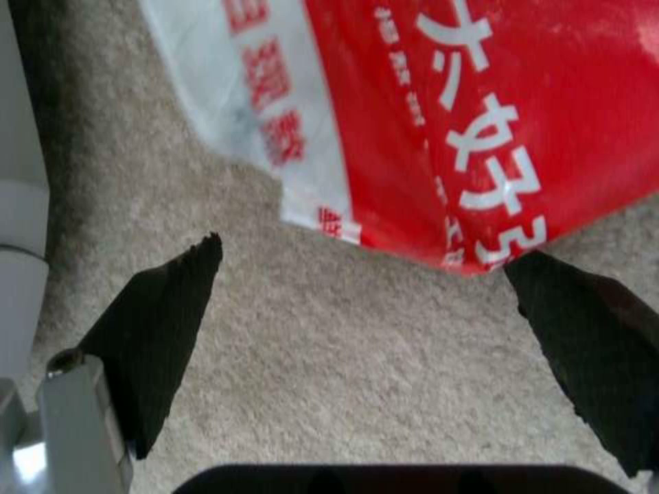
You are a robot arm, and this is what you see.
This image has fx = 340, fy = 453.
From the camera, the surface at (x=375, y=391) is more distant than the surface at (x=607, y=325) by 74 mm.
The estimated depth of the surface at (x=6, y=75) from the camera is 124 mm.
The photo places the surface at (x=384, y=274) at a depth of 133 mm.
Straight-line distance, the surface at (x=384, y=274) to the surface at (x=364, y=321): 20 mm.
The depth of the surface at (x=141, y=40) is 131 mm.
